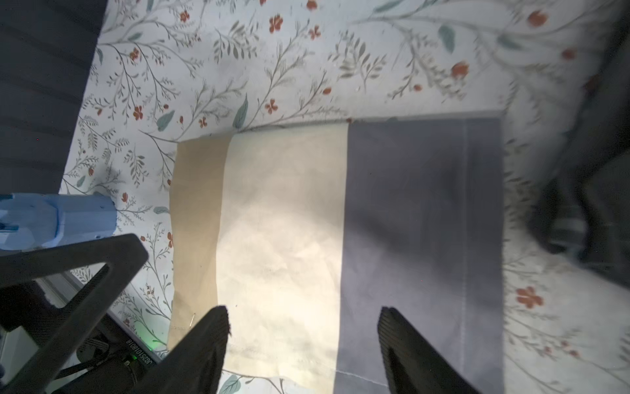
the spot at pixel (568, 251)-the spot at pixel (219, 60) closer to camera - The spot at pixel (568, 251)
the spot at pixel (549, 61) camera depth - 15.6 centimeters
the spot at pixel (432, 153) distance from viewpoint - 17.7 centimeters
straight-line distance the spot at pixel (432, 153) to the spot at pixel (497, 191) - 5.1 centimeters
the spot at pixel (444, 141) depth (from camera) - 17.4 centimeters
